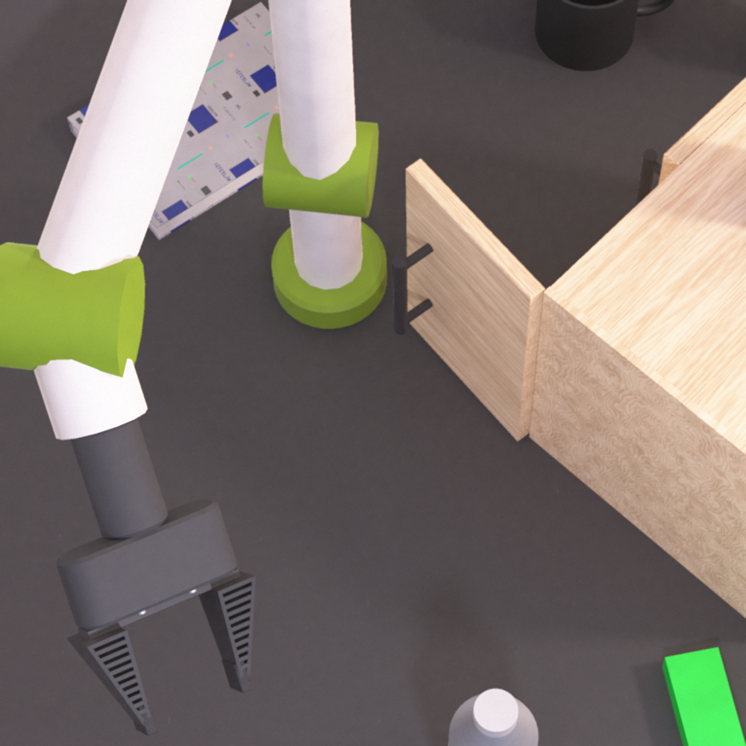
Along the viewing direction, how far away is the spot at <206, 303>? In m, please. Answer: The camera is 1.80 meters from the spot at <206, 303>.
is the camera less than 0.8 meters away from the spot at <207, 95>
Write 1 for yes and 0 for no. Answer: 0
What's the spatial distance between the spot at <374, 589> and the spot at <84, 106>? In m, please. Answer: Best guess: 0.53 meters.
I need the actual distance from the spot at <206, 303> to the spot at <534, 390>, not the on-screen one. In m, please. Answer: 0.31 meters
